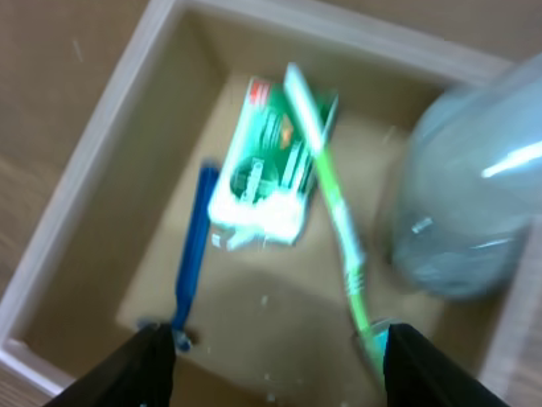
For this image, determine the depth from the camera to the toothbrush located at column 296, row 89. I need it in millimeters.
249
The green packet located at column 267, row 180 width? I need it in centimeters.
5
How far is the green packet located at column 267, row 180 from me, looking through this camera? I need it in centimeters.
25
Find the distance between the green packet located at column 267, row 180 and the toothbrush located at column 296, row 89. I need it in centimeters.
6
